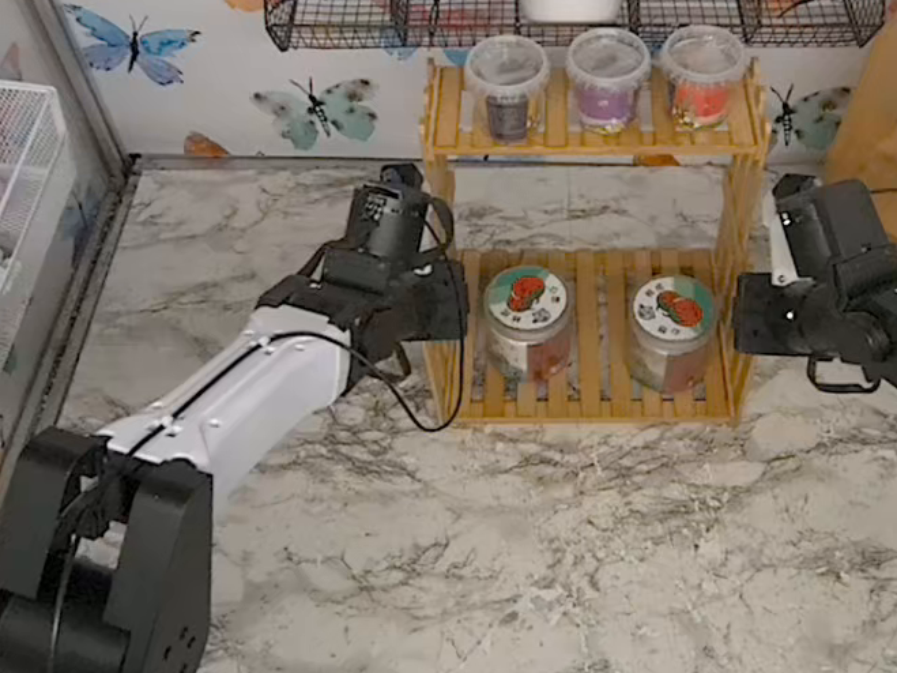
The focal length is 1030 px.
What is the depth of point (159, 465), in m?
0.492
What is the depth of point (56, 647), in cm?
47.6
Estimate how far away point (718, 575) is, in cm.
91.2
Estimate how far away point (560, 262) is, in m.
1.109
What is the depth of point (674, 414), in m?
1.002
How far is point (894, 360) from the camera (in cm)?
65.5
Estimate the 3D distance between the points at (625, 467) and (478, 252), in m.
0.302
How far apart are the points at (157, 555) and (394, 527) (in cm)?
48.6
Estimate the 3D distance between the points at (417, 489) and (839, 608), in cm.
39.4
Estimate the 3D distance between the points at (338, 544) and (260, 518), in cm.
8.1
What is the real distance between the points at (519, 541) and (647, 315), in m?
0.238
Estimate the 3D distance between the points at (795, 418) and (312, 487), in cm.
47.3
